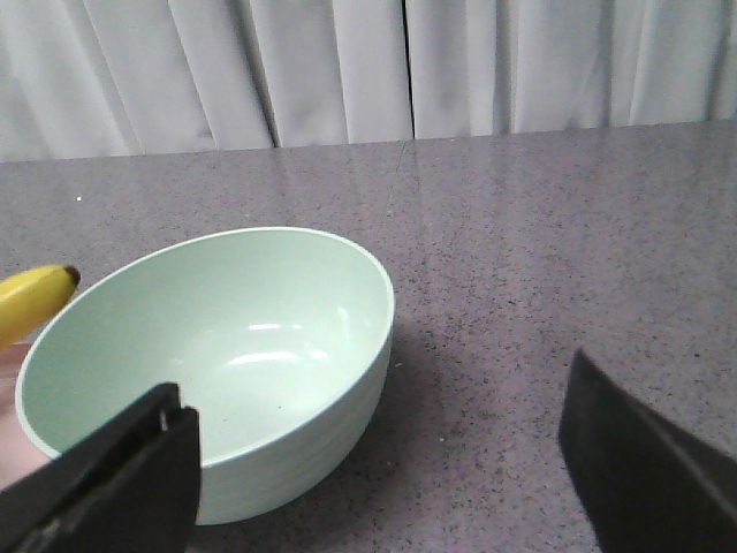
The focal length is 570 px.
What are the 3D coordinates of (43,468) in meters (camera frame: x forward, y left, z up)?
(0.083, 0.047, -0.030)

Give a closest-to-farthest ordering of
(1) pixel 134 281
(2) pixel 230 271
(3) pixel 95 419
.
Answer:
(3) pixel 95 419, (1) pixel 134 281, (2) pixel 230 271

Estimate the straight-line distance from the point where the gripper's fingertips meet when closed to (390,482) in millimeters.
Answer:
229

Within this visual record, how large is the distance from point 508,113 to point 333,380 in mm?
493

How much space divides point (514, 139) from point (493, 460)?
1.595 feet

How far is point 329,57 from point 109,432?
0.697 metres

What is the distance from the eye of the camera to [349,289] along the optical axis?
0.367m

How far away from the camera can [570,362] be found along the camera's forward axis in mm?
386

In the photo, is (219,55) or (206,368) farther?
(219,55)

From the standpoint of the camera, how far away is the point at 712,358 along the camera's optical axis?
37.4 cm

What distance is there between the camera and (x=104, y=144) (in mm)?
847

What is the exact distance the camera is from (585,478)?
0.105m

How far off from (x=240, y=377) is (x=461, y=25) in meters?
0.501

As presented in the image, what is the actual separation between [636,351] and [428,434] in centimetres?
15.6

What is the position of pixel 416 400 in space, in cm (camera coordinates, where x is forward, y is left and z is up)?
(37.5, -3.4, -9.0)

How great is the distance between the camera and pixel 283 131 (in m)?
0.787

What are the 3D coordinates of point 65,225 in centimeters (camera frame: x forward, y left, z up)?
(67.3, 35.3, 4.5)

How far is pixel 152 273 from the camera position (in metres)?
0.378

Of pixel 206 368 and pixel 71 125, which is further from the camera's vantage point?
pixel 71 125

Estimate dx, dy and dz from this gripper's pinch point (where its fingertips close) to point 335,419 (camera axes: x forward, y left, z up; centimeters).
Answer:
(13.9, 1.6, -3.8)

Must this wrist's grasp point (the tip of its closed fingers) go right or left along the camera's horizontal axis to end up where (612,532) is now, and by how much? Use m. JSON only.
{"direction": "right", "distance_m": 0.039}

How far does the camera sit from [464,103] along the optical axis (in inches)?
28.74

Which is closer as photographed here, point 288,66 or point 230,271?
point 230,271

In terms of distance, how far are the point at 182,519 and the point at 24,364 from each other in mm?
240

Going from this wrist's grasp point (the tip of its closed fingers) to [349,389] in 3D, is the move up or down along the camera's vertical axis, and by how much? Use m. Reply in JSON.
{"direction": "down", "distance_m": 0.025}

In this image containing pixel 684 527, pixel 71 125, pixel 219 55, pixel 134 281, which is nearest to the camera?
pixel 684 527

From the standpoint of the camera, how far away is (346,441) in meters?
0.281
